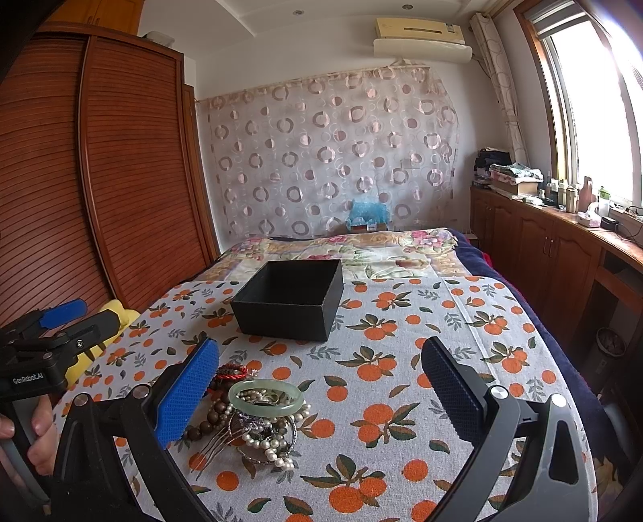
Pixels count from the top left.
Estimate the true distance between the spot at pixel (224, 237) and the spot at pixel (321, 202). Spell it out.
One thousand forty-nine millimetres.
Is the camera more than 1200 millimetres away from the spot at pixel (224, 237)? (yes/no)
Yes.
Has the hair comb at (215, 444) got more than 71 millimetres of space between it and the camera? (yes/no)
Yes.
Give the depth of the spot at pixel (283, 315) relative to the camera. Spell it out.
Two hundred ninety-seven millimetres.
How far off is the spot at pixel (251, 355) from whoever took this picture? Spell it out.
Two hundred ninety-five millimetres.
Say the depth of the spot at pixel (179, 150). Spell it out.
One thousand one hundred seven millimetres.
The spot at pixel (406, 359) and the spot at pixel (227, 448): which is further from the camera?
The spot at pixel (406, 359).
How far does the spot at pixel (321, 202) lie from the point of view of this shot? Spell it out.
Two thousand one hundred thirty-three millimetres.
